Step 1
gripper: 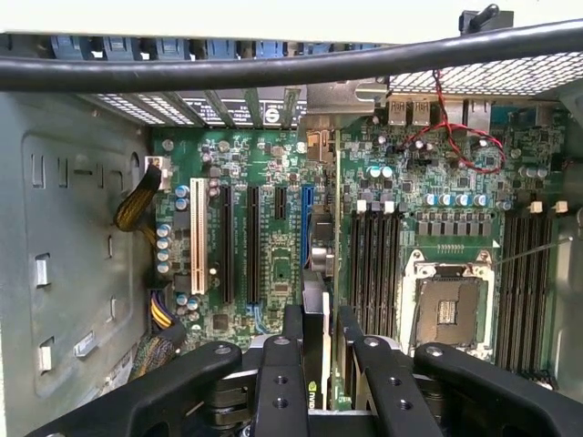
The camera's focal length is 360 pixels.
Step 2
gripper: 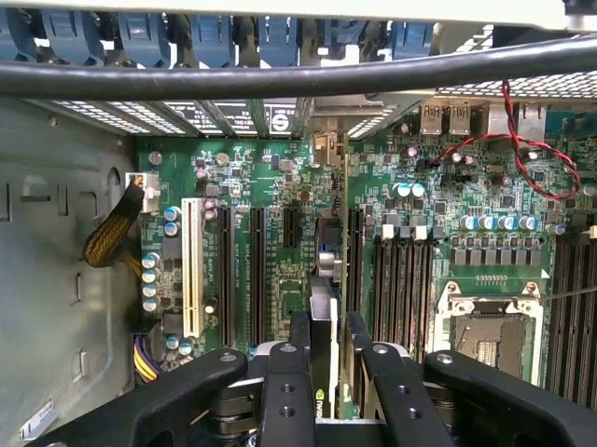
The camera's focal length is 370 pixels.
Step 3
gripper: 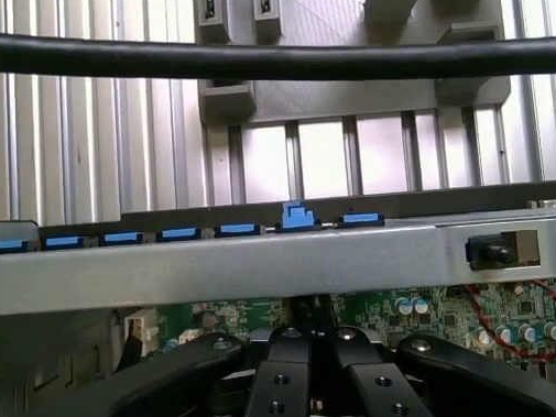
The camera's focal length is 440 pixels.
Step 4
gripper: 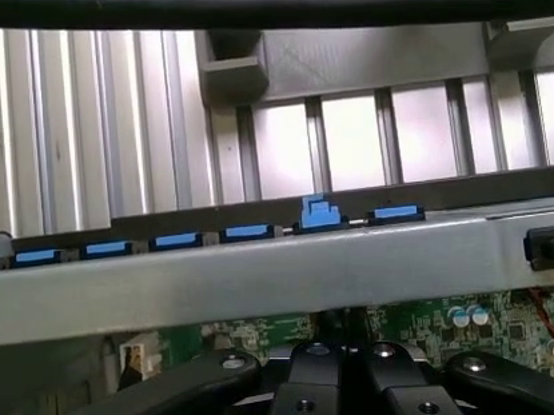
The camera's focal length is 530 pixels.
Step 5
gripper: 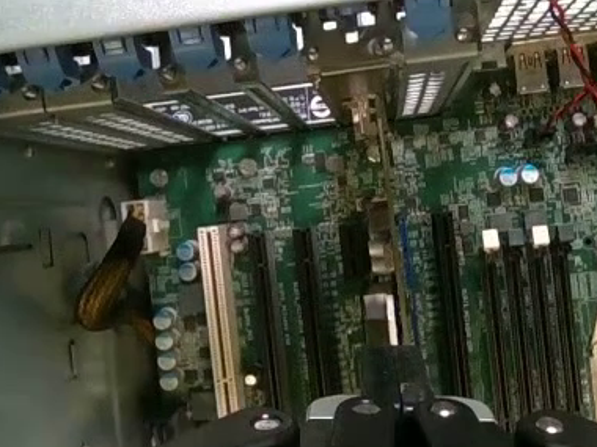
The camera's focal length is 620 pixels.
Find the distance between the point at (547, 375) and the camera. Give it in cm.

The point at (547, 375) sits about 26.4 cm away.

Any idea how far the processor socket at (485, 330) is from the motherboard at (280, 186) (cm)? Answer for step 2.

Just about 16.9 cm.

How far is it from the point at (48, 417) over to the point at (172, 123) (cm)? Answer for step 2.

I get 14.4 cm.

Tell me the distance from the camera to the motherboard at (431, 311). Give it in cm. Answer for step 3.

The camera is 26.7 cm from the motherboard at (431, 311).

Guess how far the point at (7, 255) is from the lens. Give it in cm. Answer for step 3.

Its depth is about 12.7 cm.

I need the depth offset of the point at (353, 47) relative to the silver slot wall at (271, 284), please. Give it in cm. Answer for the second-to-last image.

The point at (353, 47) is farther by 16.4 cm.

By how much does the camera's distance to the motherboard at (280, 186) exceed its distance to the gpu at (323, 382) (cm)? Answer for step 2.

9.3 cm farther.

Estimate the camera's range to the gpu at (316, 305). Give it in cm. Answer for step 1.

Approximately 14.4 cm.

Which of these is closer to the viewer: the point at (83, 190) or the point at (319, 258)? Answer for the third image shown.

The point at (319, 258), I think.

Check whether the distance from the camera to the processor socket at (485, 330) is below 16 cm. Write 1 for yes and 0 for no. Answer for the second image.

0

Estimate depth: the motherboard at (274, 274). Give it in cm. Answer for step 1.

28.1 cm or so.

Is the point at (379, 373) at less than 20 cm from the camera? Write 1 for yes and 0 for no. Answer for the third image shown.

1

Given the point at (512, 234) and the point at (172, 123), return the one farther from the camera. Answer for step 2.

The point at (512, 234), by depth.

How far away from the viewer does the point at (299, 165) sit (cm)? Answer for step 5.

28.2 cm from the camera.

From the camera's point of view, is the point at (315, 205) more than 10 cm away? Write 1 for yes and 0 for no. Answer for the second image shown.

1

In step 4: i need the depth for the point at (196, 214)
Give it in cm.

Close to 28.8 cm.

